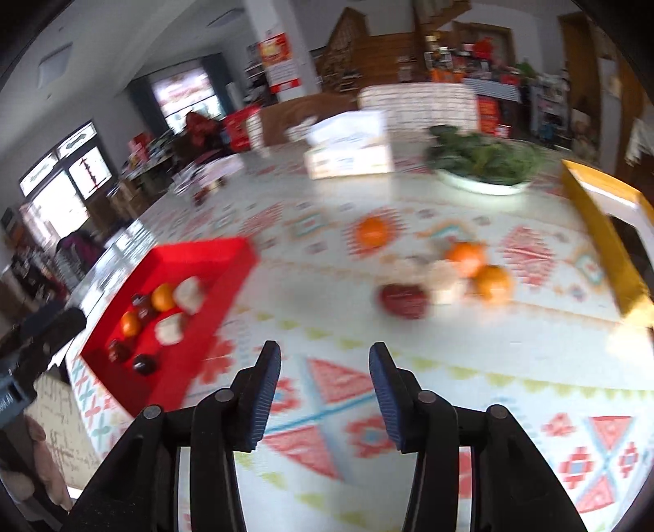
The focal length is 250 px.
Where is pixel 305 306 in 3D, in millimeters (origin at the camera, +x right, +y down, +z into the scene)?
(-16, 22, 234)

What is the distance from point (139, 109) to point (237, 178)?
5.927 meters

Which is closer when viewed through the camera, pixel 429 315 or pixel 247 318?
pixel 429 315

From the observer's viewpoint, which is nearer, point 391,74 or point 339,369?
point 339,369

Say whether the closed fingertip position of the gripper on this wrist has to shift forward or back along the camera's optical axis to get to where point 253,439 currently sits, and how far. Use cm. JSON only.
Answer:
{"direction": "back", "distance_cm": 6.2}

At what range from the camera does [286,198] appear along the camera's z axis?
1.338 feet

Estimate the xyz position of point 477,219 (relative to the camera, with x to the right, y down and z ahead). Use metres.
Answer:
(0.186, -0.076, 0.254)

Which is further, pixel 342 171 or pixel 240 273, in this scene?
pixel 342 171

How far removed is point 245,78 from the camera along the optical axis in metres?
4.916

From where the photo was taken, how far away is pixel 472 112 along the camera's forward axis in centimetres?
58.1

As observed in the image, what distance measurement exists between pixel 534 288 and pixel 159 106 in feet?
22.068

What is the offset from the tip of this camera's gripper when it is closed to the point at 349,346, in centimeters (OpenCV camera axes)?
(2.0, 1.4, 6.5)

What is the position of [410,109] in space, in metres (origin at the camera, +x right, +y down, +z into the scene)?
(0.295, -0.584, 0.663)

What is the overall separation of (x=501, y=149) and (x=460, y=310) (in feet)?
0.840

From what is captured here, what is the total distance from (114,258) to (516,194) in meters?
0.922

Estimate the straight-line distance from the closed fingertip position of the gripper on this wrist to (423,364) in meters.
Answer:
0.084

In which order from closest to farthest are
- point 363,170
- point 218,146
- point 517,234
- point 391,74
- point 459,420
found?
point 459,420 < point 517,234 < point 363,170 < point 391,74 < point 218,146

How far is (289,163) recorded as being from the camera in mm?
546

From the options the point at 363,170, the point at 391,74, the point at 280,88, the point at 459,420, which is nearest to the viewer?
the point at 459,420

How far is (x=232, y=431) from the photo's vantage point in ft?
0.211

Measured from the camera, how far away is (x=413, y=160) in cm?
40.0

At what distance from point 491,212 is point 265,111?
971mm

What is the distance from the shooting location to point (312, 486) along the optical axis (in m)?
0.125

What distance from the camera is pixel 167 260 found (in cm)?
37.5

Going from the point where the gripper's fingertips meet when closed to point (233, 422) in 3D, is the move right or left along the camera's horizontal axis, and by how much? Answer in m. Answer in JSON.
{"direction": "left", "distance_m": 0.030}

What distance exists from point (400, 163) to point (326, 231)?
224 millimetres

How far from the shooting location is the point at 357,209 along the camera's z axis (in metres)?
0.325
